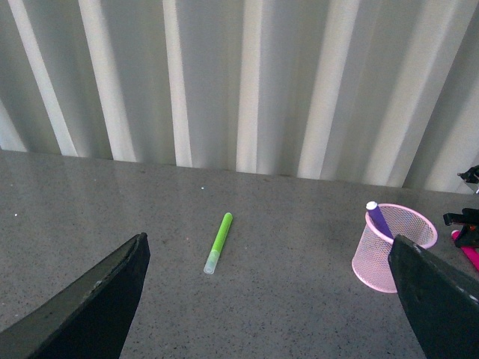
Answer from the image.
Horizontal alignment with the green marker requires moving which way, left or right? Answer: Left.
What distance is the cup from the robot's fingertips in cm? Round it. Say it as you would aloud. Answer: Thirty-seven centimetres.
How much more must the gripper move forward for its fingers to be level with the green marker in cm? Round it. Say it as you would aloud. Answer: Twenty-nine centimetres.
